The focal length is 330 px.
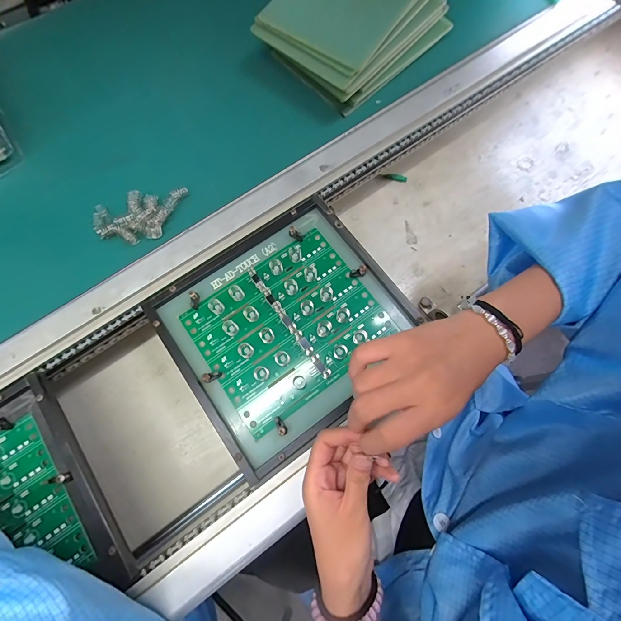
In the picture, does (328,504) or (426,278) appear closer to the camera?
(328,504)

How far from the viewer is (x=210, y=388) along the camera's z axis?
0.351 m

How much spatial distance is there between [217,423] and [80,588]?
0.153 metres

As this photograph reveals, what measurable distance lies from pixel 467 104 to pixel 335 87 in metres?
0.208

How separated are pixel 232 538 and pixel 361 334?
238 millimetres

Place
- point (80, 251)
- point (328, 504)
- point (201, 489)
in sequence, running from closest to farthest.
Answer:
point (328, 504) → point (201, 489) → point (80, 251)

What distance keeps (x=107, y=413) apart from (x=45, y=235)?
10.10 inches

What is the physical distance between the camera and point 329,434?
0.283 metres

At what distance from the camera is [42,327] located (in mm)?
364

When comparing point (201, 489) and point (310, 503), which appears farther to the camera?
point (201, 489)

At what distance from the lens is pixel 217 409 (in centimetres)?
34.2

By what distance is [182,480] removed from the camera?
41.9cm

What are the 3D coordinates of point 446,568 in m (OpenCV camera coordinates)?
(0.133, 0.252, 0.318)

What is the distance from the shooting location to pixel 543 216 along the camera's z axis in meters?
0.335

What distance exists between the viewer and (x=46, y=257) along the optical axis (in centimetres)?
44.2

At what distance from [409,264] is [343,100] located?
0.242 meters

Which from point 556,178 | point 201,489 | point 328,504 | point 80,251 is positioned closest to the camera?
point 328,504

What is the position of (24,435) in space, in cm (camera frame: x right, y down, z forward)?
(-29.8, 13.0, 33.9)

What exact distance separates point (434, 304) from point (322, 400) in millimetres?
239

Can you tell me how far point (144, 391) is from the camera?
0.449 m

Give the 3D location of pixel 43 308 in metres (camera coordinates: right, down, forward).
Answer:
(-0.355, -0.003, 0.432)

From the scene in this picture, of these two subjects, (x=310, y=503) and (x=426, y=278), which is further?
(x=426, y=278)

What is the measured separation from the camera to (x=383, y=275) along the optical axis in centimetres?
37.5
